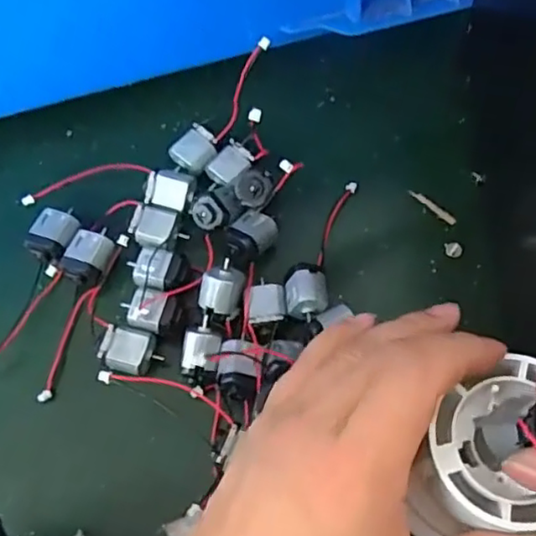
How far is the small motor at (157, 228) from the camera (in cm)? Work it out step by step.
Endpoints: (128, 226), (179, 225)
True size ≈ 2.4 cm
Size in pixels = √((179 - 128)² + (226 - 225)²) = 51 px
Focal length ≈ 620 px
Depth = focal length · true size / size in pixels = 620 · 2.4 / 51 = 29.2 cm
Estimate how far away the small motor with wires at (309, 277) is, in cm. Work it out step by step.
Endpoints: (346, 184), (314, 320)
True size ≈ 6.6 cm
Size in pixels = √((346 - 314)² + (320 - 184)²) = 140 px
Depth = focal length · true size / size in pixels = 620 · 6.6 / 140 = 29.2 cm
